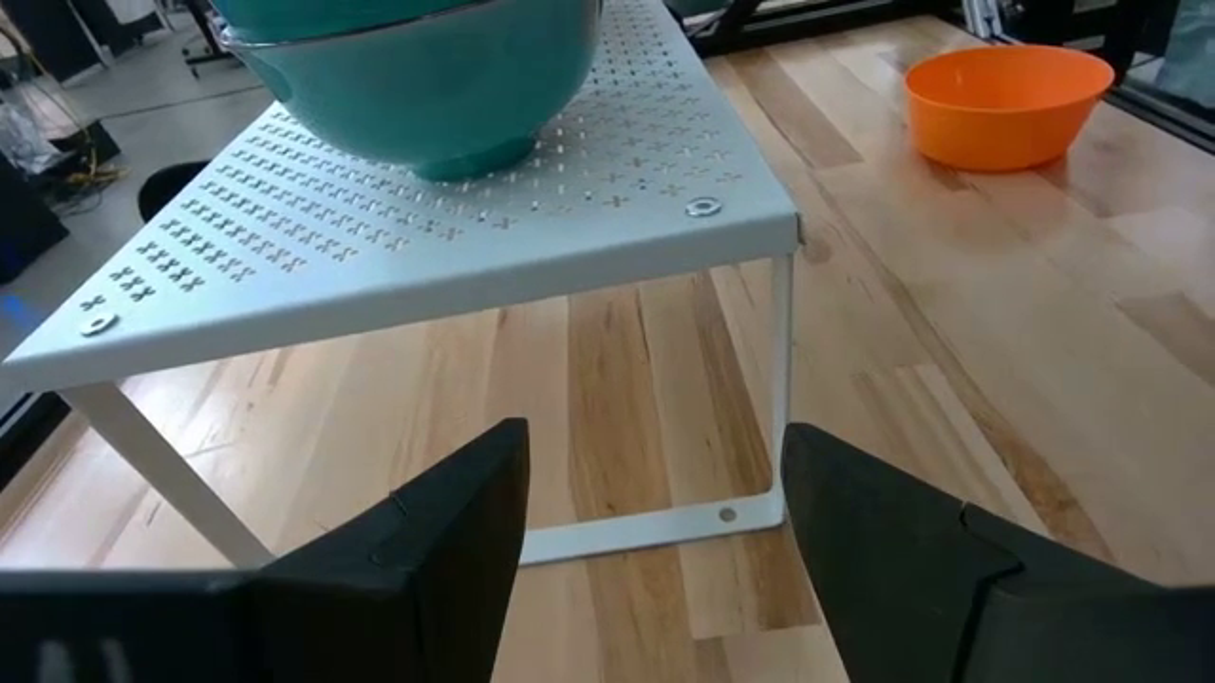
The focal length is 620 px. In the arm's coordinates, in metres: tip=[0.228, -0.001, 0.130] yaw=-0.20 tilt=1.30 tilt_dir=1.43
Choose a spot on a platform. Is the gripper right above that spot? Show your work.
Platform: pixel (655, 522)
Going straight down, the gripper lands: below the picture
Offset right in the picture: about -0.017 m
Offset up in the picture: about 0.083 m
Picture right, in the arm's axes = (cos(yaw), sin(yaw)) = (cos(-0.20), sin(-0.20)) = (0.980, -0.199)
Picture up, in the arm's axes = (-sin(yaw), cos(yaw)) = (0.199, 0.980)
Move = offset right * picture right + offset up * picture up = -0.017 * (0.980, -0.199) + 0.083 * (0.199, 0.980) = (0.000, 0.085) m
New position = tip + move = (0.228, -0.001) + (0.000, 0.085) = (0.228, 0.084) m
Distance to move = sqrt(0.000^2 + 0.085^2) = 0.085 m
Lined up (within 0.02 m)? 0.085 >= 0.02, so no
